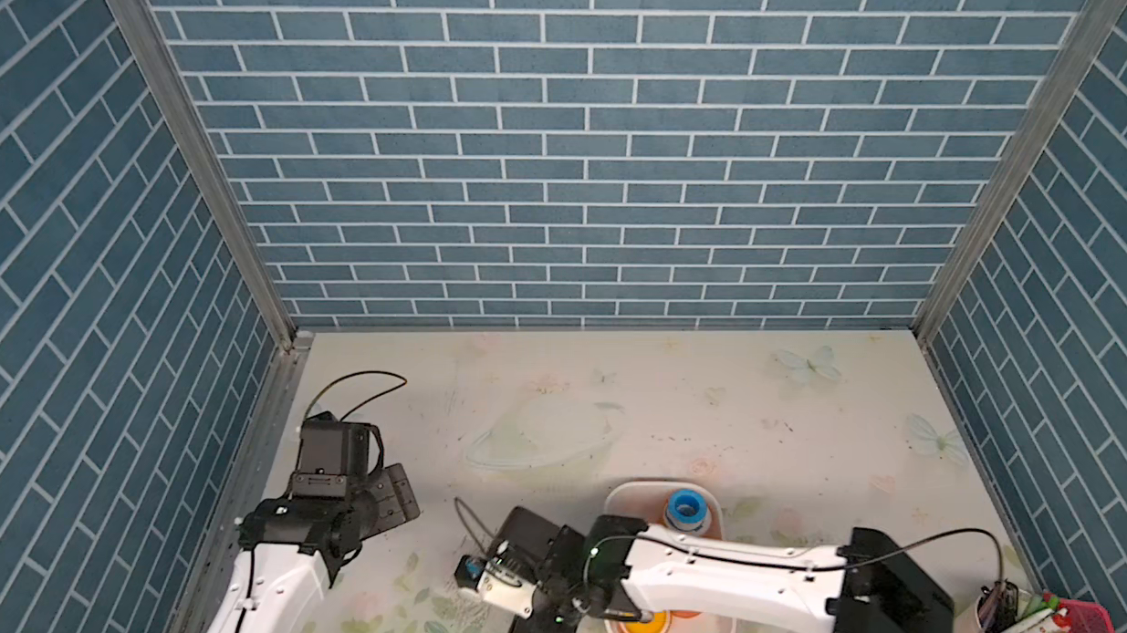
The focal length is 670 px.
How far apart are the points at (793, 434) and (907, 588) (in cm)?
62.0
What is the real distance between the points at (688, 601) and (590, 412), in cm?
58.7
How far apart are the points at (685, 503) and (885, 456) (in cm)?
37.0
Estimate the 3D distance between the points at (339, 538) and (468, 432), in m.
0.521
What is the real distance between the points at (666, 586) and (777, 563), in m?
0.093
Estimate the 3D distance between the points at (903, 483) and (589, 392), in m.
0.519
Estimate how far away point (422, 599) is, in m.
0.913
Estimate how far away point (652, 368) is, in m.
1.191
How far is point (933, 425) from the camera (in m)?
1.110
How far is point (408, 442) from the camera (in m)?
1.084
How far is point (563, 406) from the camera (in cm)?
113.9
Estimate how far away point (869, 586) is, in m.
0.537
